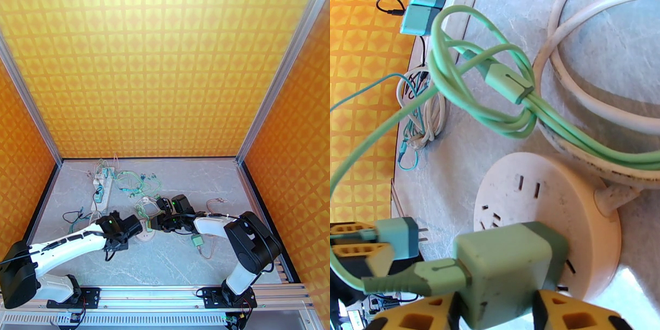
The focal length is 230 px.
1. remaining fingertip advance to the round socket located at [516, 201]? [inches]
1.9
2. how far to strafe and how far to raise or lower to aim at the large plug located at [507, 266]
[inches]
0.0 right, 0.9 up
3. Lining up with the round socket located at [516, 201] — what's the left/right and up/down move for the gripper? [inches]
0.3 right, 0.6 up
4. How far should the hand move laterally to line up with the small plug located at [398, 237]? [inches]
4.2 left
5. If the end effector travels 2.7 in straight along where it's pointed, does it stop short of the small plug located at [398, 237]? Reply YES or NO.
YES
